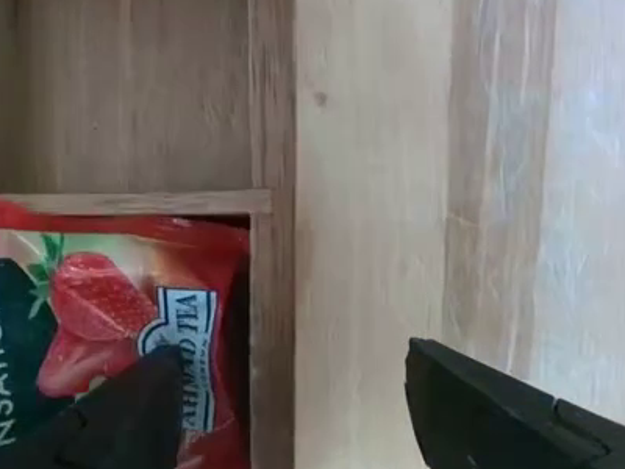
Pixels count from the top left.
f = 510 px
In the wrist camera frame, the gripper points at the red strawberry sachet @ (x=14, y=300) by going up.
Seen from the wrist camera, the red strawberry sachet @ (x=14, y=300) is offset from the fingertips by 51 millimeters left.
